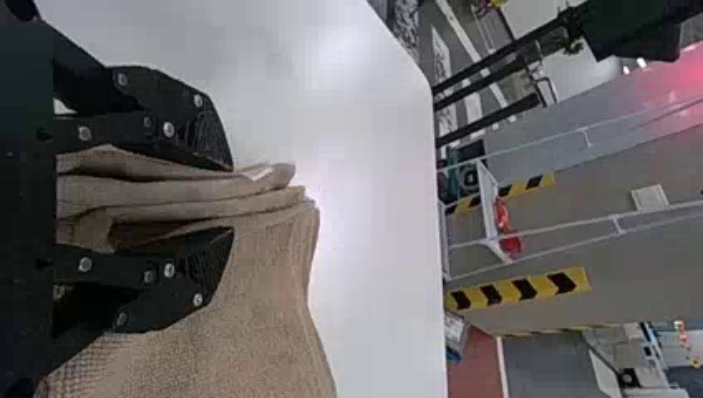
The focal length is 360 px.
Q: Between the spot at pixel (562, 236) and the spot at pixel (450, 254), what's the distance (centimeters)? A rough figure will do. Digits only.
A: 64
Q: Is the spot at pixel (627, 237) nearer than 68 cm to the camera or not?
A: no
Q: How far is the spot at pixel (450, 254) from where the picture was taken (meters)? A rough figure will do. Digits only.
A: 2.27
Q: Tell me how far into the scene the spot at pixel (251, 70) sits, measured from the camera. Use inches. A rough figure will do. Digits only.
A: 15
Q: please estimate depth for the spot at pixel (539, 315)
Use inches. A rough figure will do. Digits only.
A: 86
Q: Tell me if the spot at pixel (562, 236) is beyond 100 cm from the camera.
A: yes
